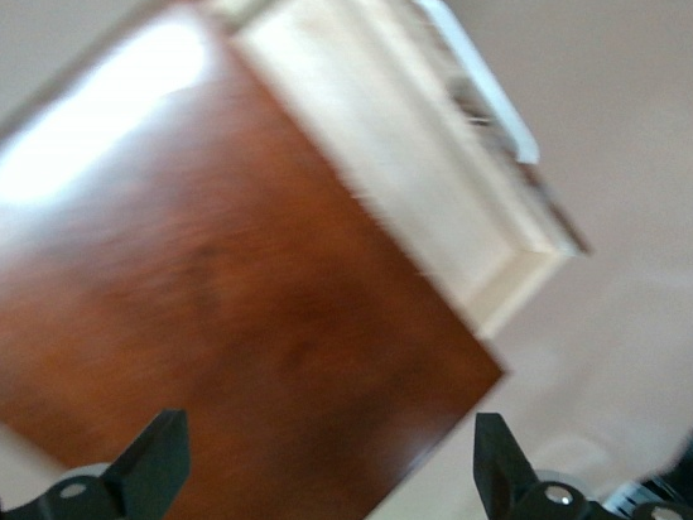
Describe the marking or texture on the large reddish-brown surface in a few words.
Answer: Dark, mottled wood-like grain
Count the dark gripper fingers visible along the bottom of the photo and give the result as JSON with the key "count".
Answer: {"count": 2}
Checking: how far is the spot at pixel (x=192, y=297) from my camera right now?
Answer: That's 30.0 centimetres.
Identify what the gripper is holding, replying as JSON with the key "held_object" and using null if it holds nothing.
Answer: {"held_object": null}
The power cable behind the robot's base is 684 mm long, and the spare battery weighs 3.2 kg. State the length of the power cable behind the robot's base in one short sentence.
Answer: The power cable is 684 mm long.
